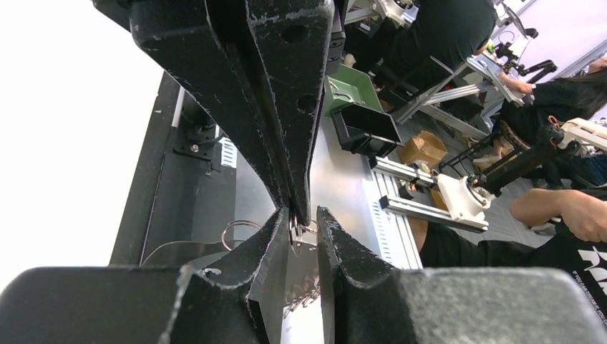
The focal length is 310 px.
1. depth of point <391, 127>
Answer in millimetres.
868mm
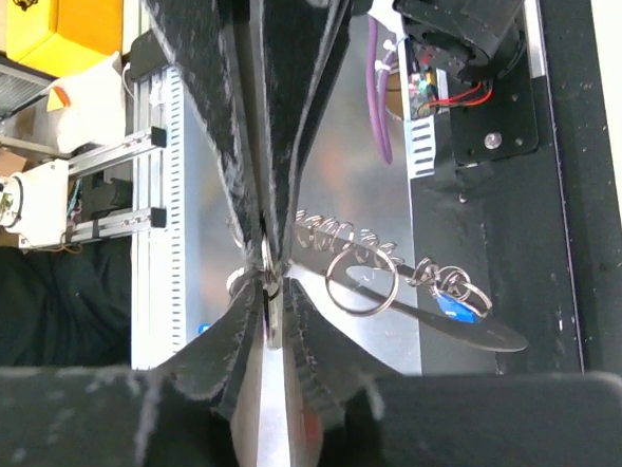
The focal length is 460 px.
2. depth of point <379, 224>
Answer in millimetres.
475mm
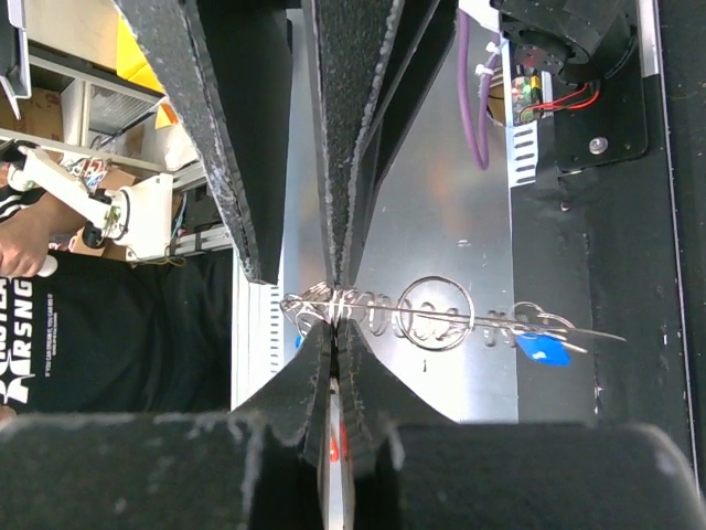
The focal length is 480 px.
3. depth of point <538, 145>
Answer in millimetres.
441mm
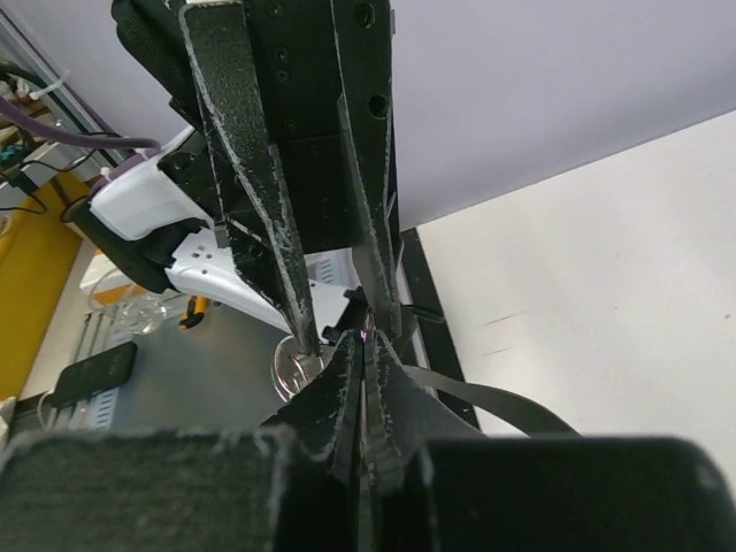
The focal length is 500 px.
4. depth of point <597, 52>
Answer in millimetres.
636mm
